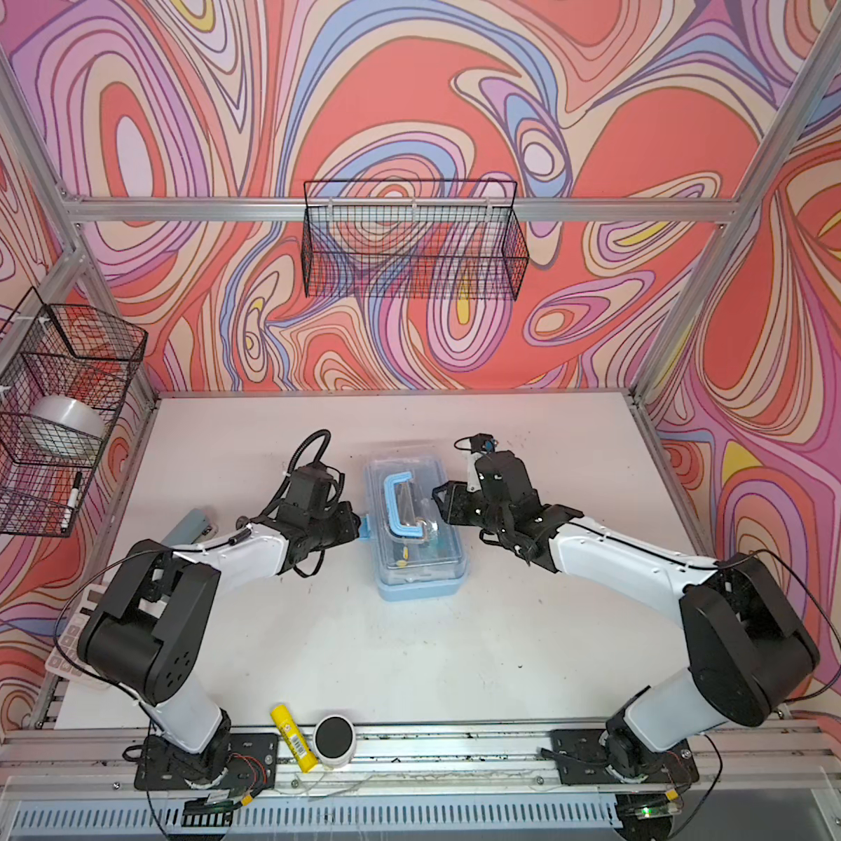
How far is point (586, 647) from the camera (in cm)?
86.5
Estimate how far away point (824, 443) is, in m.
0.76
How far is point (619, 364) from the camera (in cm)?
123.7
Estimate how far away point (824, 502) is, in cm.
75.7
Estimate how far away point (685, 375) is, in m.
1.12
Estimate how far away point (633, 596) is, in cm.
55.1
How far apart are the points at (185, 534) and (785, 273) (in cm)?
111.3
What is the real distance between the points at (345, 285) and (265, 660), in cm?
73.3
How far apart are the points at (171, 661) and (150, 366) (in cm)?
90.6
